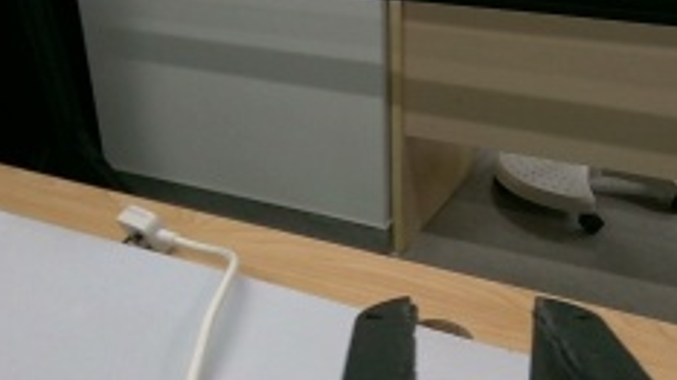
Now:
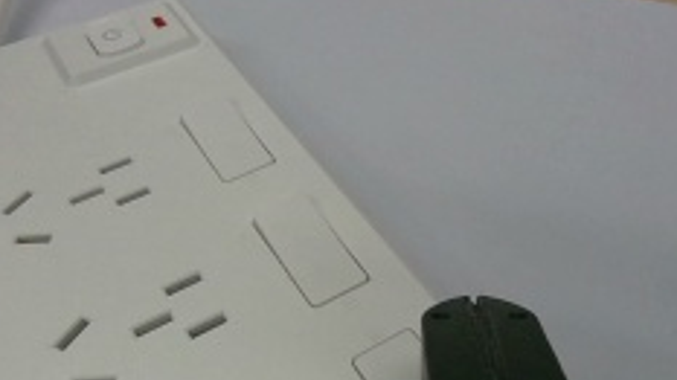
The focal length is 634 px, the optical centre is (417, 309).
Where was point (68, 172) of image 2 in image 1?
out of view
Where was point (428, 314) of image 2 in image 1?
out of view
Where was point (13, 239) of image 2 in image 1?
out of view
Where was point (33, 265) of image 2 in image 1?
out of view
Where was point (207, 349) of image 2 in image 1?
out of view
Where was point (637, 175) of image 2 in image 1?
out of view
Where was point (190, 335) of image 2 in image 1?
out of view
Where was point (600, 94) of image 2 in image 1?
out of view
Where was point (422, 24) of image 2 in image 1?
out of view
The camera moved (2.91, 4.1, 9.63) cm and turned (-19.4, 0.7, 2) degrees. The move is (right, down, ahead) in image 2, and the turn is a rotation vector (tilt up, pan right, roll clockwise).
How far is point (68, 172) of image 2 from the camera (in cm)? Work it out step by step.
Match in image 1: out of view, so can't triangulate
Depth by eye: about 15.2 cm
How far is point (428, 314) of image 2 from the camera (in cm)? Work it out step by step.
Match in image 1: out of view, so can't triangulate
Depth by eye: about 11.9 cm
